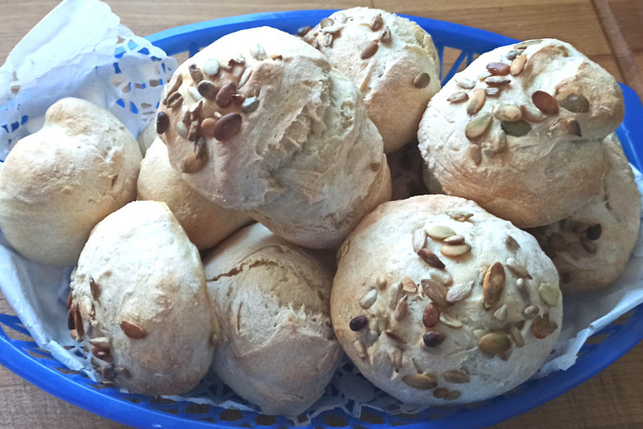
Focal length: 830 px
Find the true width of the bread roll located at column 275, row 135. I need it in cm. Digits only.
8.8
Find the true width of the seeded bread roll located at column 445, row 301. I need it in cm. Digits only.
8.5
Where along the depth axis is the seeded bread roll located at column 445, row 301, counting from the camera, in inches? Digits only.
11.9
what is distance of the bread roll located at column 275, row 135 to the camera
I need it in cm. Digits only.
29.6
